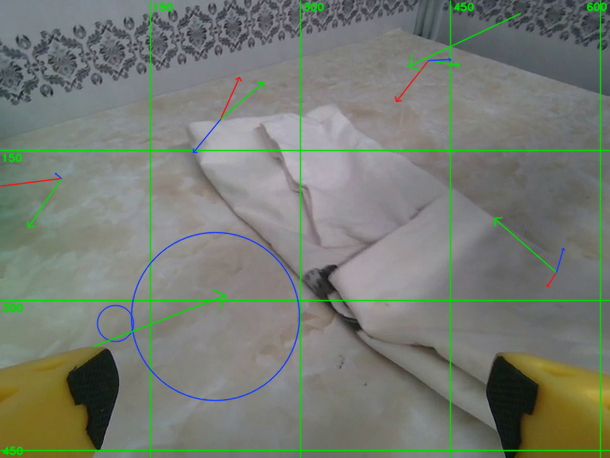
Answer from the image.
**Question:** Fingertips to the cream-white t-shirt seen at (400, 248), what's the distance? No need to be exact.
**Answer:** 21 cm.

